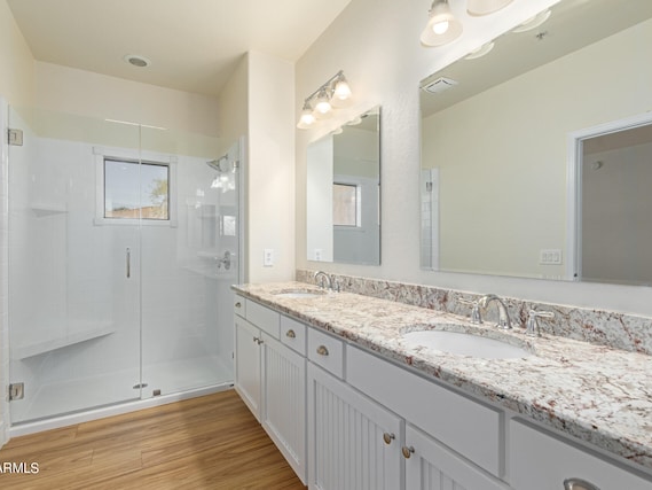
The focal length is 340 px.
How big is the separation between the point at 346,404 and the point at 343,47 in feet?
6.56

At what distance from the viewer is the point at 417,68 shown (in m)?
1.56

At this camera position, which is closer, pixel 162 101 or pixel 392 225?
pixel 392 225

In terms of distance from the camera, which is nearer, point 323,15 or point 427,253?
point 427,253

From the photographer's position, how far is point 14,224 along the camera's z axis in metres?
2.08

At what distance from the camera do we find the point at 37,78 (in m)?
2.63

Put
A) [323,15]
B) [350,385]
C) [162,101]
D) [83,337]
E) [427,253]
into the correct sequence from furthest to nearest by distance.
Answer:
[162,101]
[83,337]
[323,15]
[427,253]
[350,385]

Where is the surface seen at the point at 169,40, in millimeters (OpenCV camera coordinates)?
(-1094, -1422, 2344)

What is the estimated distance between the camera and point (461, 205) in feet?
4.51

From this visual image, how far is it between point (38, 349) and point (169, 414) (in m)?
0.99

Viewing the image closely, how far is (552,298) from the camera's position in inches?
42.1

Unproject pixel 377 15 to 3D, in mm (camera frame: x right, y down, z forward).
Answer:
(275, -1224, 1797)

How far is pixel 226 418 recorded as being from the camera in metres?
2.18

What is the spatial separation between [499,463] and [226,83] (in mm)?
3236

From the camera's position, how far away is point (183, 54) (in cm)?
251

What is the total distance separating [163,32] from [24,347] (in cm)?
224

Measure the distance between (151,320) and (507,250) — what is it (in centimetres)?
259

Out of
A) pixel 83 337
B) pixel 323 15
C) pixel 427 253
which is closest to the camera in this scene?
pixel 427 253

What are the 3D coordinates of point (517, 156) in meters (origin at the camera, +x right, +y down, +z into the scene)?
(0.67, -0.31, 1.17)

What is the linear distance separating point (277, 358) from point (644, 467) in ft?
4.55

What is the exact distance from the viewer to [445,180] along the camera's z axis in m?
1.44

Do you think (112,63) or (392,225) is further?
(112,63)

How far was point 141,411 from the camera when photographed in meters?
2.30
